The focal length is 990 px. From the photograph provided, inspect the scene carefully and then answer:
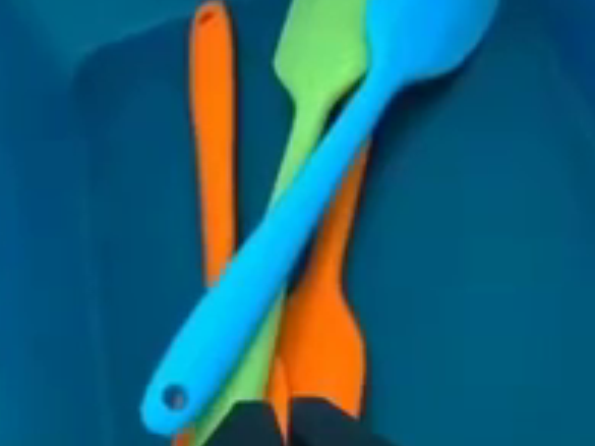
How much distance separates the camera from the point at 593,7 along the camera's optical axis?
0.292m

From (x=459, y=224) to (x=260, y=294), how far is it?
67 millimetres

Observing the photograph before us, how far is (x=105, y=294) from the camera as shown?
1.043 feet

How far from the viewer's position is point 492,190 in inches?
12.16

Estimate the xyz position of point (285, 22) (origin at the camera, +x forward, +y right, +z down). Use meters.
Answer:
(0.363, -0.006, -0.072)

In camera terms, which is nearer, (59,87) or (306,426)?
(306,426)

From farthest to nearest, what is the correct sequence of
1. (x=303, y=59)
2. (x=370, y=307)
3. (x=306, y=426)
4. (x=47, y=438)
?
(x=303, y=59) → (x=370, y=307) → (x=47, y=438) → (x=306, y=426)

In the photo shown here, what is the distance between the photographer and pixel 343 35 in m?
0.341

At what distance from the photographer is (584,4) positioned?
29.9cm

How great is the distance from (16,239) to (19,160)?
0.115 ft

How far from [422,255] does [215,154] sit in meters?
0.078

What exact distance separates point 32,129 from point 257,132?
7.6cm

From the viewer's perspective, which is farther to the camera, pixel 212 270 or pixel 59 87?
pixel 59 87

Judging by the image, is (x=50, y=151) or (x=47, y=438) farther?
(x=50, y=151)

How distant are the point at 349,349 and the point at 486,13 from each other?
0.129 m

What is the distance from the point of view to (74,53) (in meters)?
0.371

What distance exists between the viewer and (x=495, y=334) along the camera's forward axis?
11.16 inches

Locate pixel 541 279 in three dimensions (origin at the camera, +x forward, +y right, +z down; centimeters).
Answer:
(28.9, 6.8, 1.6)

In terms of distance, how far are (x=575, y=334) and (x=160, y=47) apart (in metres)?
0.183

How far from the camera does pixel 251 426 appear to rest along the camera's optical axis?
0.316 feet

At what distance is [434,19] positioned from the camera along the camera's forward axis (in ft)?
1.075

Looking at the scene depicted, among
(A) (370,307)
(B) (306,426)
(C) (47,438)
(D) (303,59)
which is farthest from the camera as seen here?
(D) (303,59)

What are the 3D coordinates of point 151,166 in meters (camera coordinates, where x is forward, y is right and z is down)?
(0.342, -0.052, -0.020)
